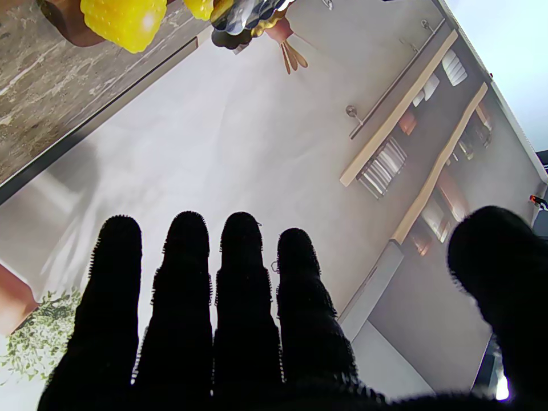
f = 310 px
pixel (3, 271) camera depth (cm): 41.6
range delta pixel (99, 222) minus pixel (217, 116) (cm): -11.7
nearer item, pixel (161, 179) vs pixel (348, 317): pixel (161, 179)
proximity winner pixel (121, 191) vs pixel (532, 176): pixel (121, 191)
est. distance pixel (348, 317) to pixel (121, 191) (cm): 51.7
